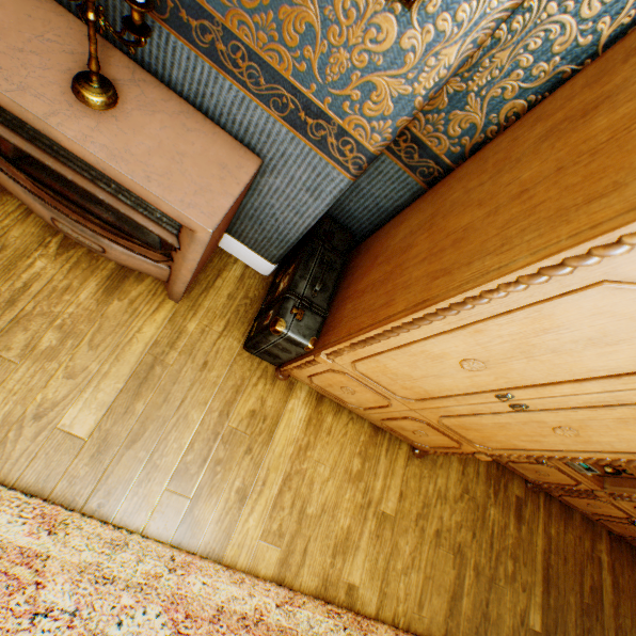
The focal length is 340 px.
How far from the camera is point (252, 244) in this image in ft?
7.40

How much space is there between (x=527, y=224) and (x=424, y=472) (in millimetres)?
2249

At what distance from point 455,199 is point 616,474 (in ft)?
8.72

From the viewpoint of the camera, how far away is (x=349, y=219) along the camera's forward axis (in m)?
2.23

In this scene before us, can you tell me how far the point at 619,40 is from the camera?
118cm

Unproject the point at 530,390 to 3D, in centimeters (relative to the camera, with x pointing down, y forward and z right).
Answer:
(29, 142, 87)

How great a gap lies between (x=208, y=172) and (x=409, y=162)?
1014mm

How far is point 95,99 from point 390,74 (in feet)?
3.57

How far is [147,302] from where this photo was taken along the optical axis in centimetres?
203

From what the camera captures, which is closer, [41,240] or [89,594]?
[89,594]

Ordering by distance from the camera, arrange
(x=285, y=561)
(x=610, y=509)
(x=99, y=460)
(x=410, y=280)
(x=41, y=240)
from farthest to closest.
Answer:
(x=610, y=509) > (x=285, y=561) > (x=41, y=240) > (x=99, y=460) > (x=410, y=280)

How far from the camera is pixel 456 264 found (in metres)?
1.21

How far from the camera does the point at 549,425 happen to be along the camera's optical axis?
1609mm

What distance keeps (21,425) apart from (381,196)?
2.20 meters

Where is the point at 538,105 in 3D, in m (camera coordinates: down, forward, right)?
(-0.82, 1.34, 0.85)

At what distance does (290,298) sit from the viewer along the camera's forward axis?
187 cm

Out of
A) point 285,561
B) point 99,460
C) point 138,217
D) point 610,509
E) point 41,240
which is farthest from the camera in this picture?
point 610,509

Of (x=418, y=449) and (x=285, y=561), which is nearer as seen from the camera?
(x=285, y=561)

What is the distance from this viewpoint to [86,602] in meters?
1.51

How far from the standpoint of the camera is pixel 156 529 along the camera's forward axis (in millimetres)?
1732

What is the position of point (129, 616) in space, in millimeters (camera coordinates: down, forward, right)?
(1385, 1558, -875)

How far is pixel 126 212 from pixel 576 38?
1.89m

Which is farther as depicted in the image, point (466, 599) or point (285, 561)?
point (466, 599)
